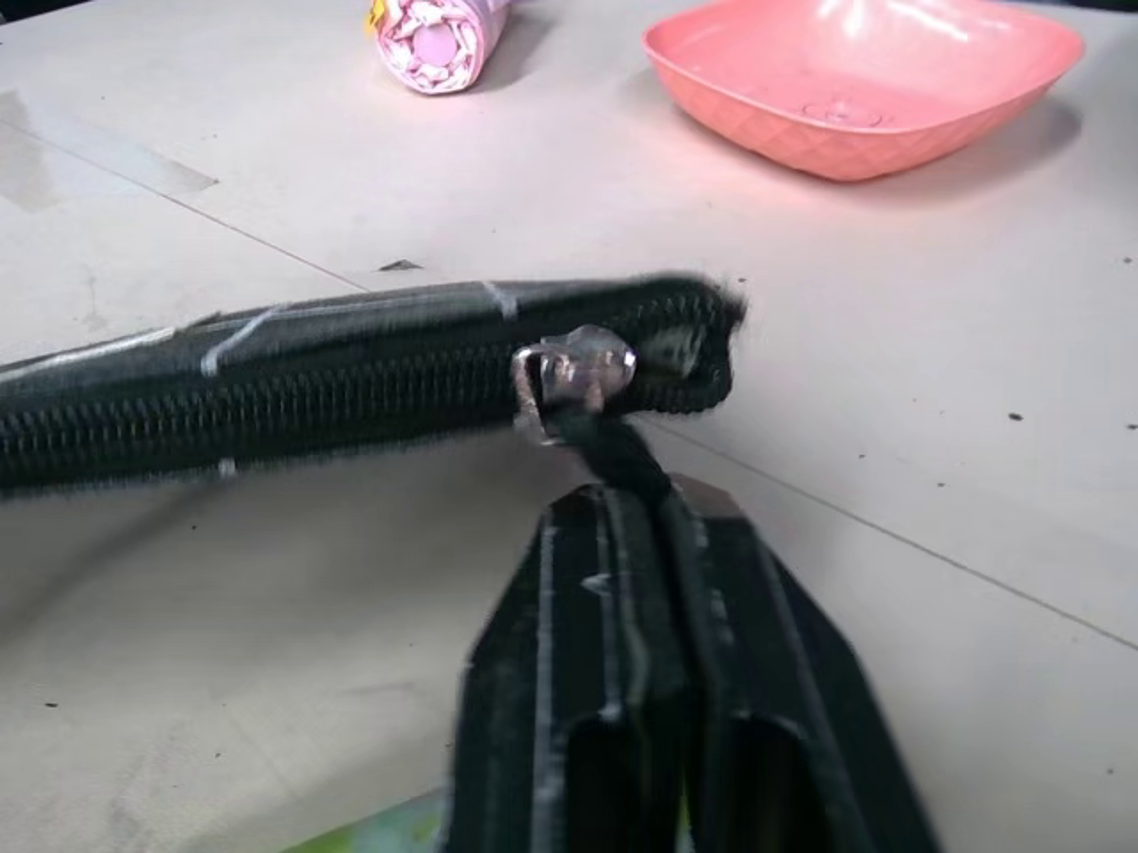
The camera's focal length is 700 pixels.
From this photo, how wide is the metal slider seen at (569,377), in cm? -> 1.1 centimetres
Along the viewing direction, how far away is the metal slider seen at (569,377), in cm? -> 8.5 centimetres
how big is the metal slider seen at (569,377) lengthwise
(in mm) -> 16 millimetres
